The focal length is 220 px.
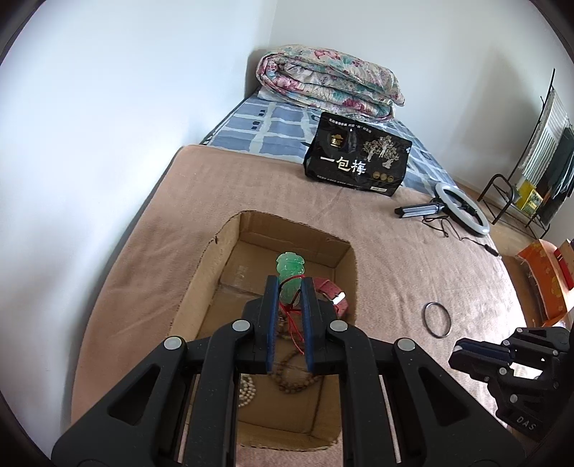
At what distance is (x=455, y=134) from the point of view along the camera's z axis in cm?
136.0

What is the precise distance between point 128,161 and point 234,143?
1.128 ft

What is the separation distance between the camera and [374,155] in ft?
1.502

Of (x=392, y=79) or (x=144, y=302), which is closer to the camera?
(x=144, y=302)

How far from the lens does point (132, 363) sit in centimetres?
17.4

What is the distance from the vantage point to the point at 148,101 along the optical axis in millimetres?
277

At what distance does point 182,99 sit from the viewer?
39.0cm

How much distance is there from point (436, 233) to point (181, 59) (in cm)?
70.0

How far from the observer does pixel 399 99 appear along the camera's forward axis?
868 mm

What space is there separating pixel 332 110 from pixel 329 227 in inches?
32.79

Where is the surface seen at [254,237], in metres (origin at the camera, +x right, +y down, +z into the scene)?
(-0.049, 0.016, 0.321)

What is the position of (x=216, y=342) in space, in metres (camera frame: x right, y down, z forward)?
(-0.025, 0.041, 0.068)

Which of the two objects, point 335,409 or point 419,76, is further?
point 419,76

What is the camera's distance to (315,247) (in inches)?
12.27

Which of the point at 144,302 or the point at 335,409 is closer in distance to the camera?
the point at 335,409

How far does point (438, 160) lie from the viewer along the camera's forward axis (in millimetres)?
1559

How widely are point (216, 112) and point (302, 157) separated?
1.122 feet

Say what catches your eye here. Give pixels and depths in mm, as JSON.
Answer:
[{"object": "pendant", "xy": [291, 275], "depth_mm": 122}]
